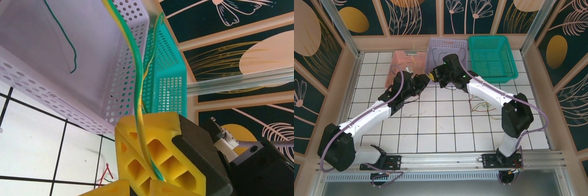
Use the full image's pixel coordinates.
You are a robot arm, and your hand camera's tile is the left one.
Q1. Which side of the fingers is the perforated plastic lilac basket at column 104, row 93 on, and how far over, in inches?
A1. left by 3.0

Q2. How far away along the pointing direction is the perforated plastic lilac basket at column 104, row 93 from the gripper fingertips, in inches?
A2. 13.3

